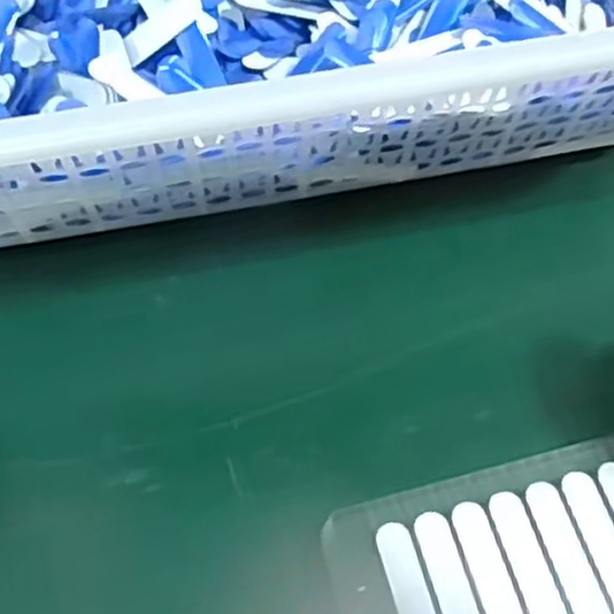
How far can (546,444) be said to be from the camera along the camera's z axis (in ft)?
0.850

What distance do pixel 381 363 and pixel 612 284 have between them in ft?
0.302

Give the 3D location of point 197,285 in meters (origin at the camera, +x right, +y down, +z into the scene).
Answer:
(-0.042, -0.008, 0.306)

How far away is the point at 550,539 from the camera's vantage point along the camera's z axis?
0.238m

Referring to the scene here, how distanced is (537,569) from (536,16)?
7.89 inches

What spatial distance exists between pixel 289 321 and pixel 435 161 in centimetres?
8.2

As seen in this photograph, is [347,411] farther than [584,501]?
Yes

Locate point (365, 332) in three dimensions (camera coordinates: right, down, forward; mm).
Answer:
(22, 9, 295)

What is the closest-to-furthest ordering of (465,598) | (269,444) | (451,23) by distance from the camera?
(465,598), (269,444), (451,23)

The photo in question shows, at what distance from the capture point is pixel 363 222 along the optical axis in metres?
0.326

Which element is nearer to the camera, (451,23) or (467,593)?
(467,593)

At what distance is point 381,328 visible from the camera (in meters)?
0.296

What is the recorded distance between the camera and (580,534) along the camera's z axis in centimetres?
23.9

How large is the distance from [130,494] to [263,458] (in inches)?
1.72

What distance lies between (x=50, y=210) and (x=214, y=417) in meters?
0.091

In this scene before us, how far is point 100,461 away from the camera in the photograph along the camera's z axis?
0.265 meters

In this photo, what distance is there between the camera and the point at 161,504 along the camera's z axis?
10.04 inches

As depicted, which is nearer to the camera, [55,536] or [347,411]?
[55,536]

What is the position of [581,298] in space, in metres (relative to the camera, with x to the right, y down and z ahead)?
(0.102, -0.003, 0.293)

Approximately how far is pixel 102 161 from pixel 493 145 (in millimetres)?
143

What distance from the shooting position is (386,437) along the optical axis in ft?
0.875

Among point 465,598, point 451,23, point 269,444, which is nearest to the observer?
point 465,598

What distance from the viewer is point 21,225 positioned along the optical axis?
280 mm
